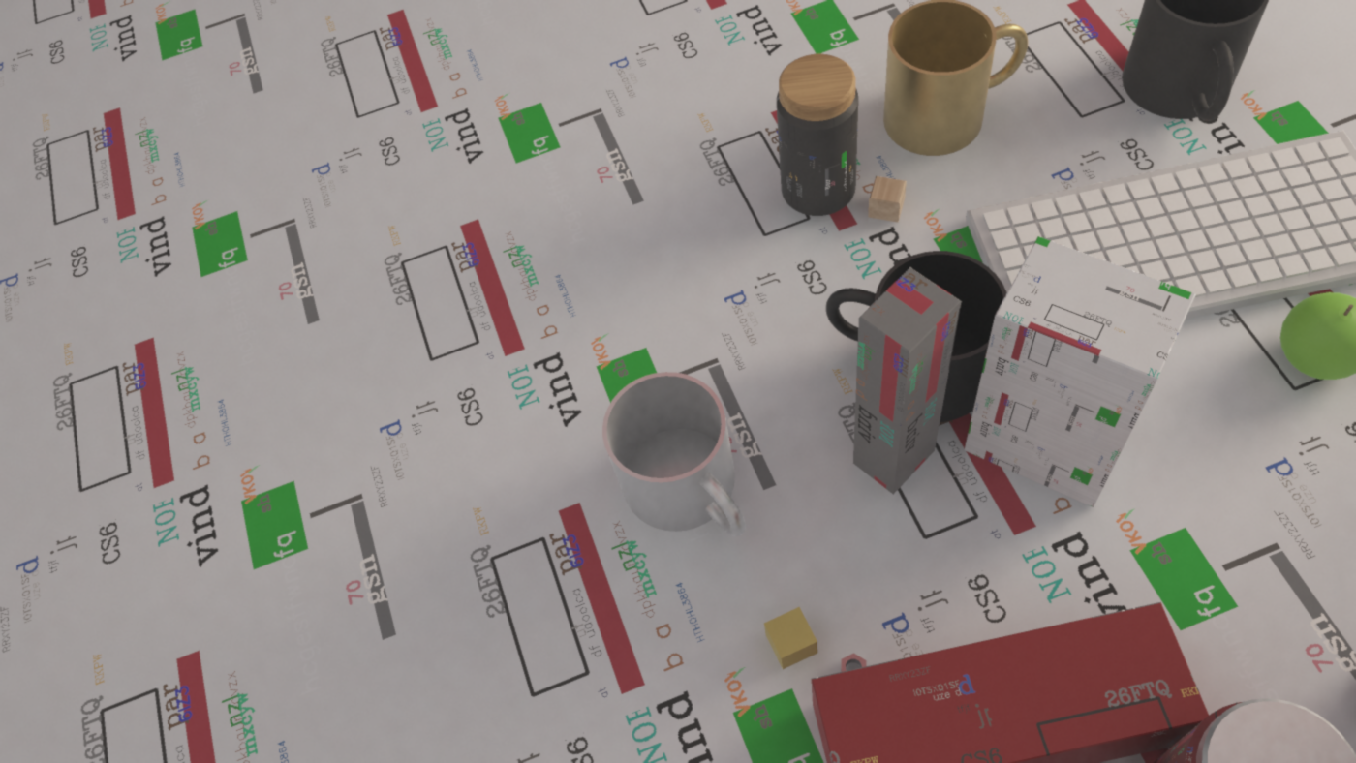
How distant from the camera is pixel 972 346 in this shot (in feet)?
2.749

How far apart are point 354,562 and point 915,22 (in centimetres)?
60.3

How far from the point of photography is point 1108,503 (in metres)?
0.770

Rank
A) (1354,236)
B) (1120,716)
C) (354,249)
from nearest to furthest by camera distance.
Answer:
(1120,716) → (1354,236) → (354,249)

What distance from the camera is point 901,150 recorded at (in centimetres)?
94.3

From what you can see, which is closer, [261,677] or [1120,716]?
[1120,716]

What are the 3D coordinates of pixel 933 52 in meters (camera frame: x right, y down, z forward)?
(0.213, -0.274, 0.943)

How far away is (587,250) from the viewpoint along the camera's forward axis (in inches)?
36.58

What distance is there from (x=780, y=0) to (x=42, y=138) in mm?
708

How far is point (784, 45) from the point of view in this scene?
101.9 cm

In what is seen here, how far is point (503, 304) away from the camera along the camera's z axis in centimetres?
91.2

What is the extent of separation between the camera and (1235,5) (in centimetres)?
90.2

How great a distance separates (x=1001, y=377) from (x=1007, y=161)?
0.296 meters

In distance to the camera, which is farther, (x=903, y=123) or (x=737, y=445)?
(x=903, y=123)

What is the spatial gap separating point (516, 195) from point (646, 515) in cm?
33.2

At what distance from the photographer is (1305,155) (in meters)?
0.873

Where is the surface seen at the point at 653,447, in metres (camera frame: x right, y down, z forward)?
(-0.018, 0.048, 0.827)
